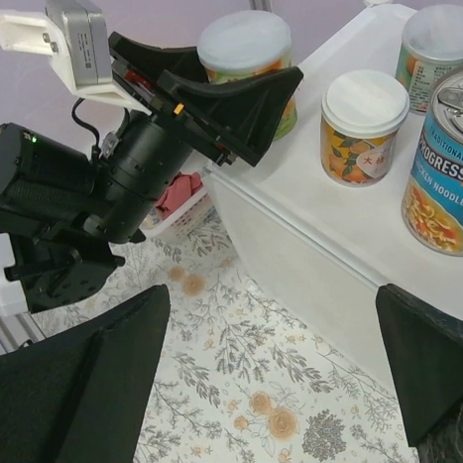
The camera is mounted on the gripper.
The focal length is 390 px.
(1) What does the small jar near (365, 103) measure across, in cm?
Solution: about 5.8 cm
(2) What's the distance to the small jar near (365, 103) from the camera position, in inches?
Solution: about 11.5 in
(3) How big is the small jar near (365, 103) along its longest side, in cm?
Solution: about 9.3 cm
